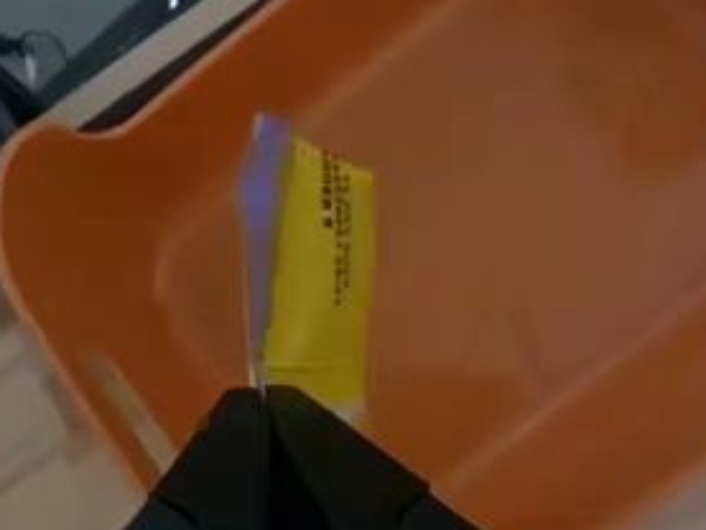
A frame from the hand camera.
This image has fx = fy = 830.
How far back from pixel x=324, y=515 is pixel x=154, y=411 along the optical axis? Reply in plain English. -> That's about 12.6 cm.
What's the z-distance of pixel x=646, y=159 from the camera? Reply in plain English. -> It's 25.2 cm away.
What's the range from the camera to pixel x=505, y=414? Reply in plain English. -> Roughly 24.1 cm.
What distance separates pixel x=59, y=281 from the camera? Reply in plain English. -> It's 19.1 cm away.
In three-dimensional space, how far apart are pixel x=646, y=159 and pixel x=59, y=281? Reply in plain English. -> I get 16.5 cm.
